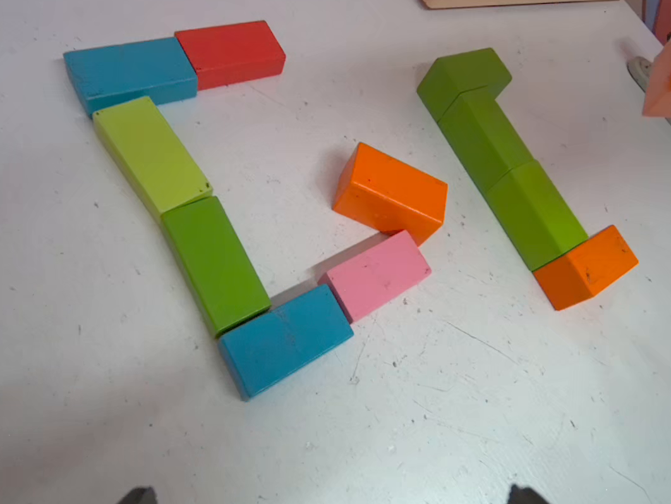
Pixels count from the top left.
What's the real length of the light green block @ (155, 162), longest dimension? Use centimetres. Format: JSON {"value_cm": 6.0}
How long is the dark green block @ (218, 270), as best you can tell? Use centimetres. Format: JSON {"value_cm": 6.1}
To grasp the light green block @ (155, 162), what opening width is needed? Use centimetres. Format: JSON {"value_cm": 3.1}
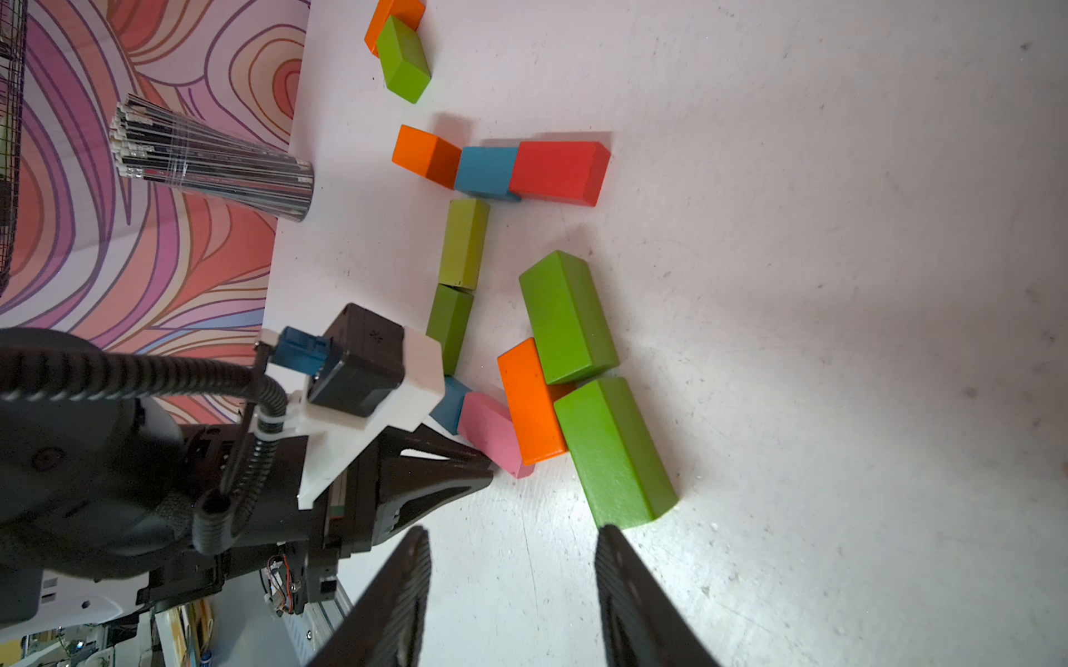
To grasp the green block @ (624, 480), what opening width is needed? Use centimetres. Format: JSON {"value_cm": 3.8}
